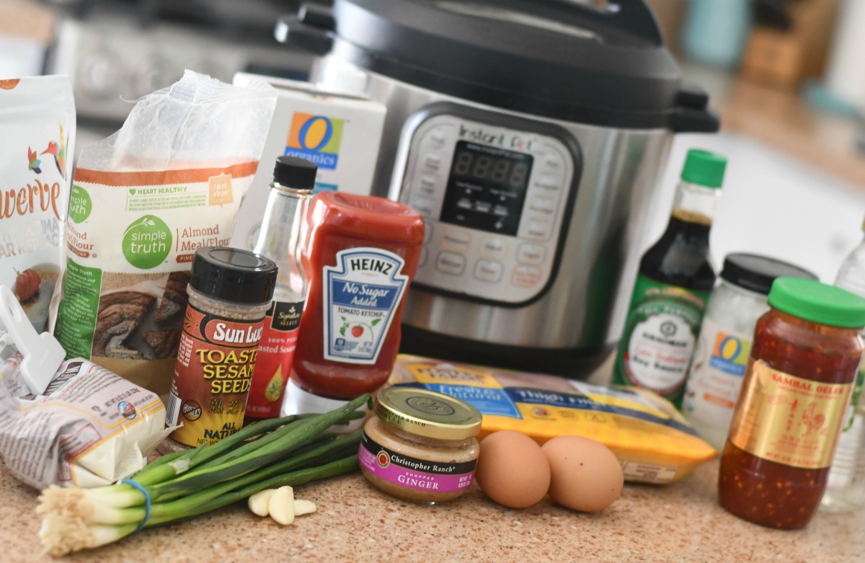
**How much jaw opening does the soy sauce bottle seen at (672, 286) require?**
It measures about 2.1 inches.

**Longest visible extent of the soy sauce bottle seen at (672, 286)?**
Somewhere around 6.9 inches.

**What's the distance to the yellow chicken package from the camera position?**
Approximately 37.8 inches.

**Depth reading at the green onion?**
Estimated at 31.5 inches.

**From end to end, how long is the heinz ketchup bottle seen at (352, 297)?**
Around 5.5 inches long.

